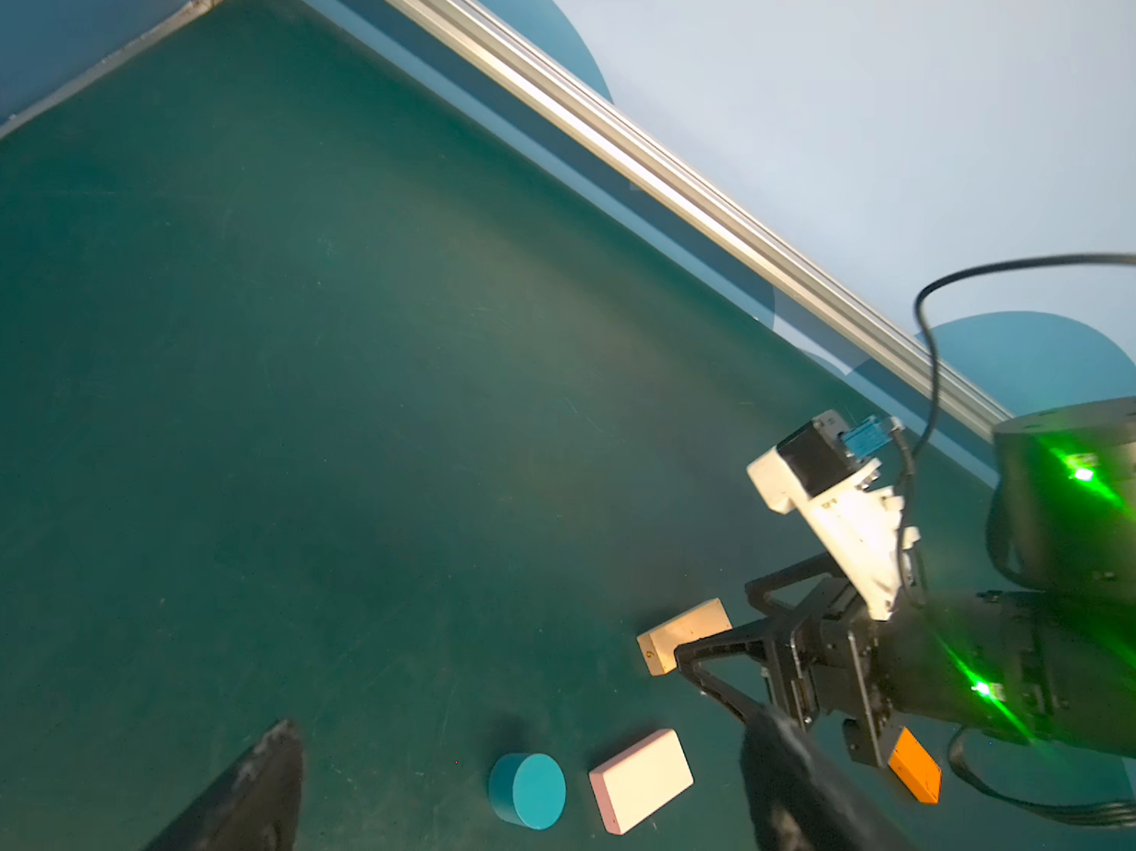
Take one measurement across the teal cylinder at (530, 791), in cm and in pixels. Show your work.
Actual size ≈ 4.0 cm
Endpoints: (486, 791), (566, 791)
Size in the image = 566 - 486 = 80 px
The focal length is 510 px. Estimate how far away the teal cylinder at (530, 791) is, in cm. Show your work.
Depth = focal length × actual size / size in the image = 510 × 4.0 / 80 = 25.5 cm
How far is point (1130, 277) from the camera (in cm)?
49.5
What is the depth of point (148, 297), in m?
0.290
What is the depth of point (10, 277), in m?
0.263
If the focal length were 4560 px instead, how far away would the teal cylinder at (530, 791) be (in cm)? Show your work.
Depth = focal length × actual size / size in the image = 4560 × 4.0 / 80 = 228.0 cm
